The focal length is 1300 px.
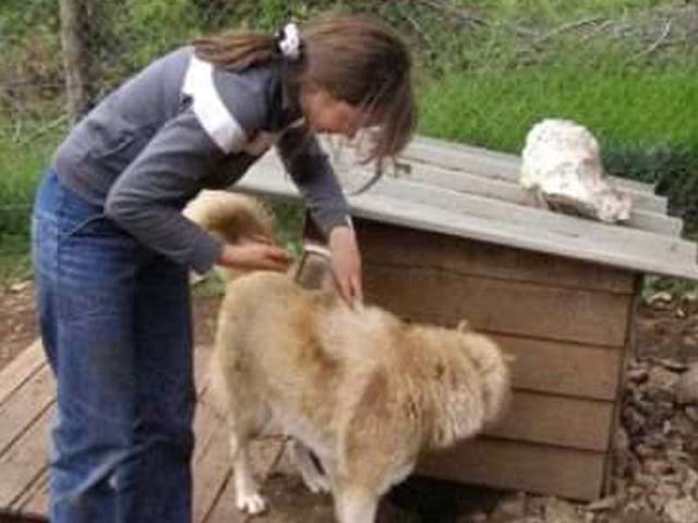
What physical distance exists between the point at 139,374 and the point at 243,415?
1.95 feet

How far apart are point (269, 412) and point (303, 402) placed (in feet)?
0.70

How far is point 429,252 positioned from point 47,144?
9.95ft

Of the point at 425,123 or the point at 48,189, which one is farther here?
the point at 425,123

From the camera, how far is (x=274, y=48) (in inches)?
103

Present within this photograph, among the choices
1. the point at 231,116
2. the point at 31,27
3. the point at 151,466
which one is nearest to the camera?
the point at 231,116

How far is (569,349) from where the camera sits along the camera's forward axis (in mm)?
3705

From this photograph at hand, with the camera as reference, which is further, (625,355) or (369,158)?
(625,355)

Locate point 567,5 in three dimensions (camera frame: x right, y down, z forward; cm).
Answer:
(109, -127, 643)

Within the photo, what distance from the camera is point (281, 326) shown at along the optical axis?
11.1ft

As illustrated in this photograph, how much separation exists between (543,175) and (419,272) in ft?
1.58

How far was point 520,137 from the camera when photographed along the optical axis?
6.15m

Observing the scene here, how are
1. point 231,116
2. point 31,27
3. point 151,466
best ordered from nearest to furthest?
point 231,116 → point 151,466 → point 31,27

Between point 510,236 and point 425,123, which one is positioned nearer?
point 510,236

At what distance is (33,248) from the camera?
2932mm

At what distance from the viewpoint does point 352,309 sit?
11.0ft

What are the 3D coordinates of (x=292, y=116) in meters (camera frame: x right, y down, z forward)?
(-0.12, -0.30, 2.68)

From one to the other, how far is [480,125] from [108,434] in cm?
365

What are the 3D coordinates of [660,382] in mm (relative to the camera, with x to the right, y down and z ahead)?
(1116, 436, 4645)

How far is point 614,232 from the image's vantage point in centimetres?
365

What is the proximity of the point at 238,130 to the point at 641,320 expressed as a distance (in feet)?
10.6

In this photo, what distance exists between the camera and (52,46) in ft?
20.4

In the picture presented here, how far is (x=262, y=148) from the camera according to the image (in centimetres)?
276
